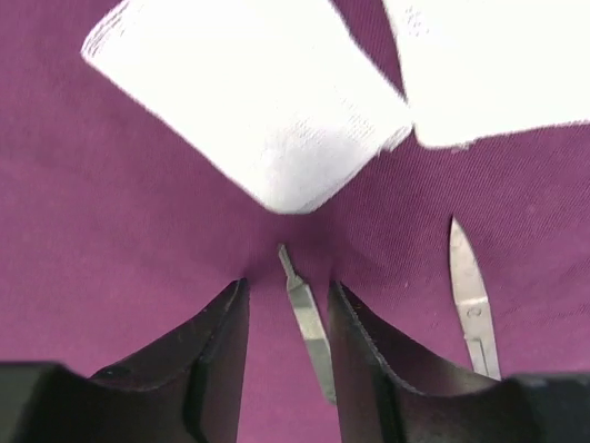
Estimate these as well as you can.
Can you tell how far point 28,346 is from the camera?
Maybe 202mm.

whats closer to the camera point 559,18 or point 152,190
Point 559,18 is in front.

Point 217,65 is how far from the camera?
About 101mm.

What's the distance to point 7,56 from the camera position?
It's roughly 104mm from the lens.

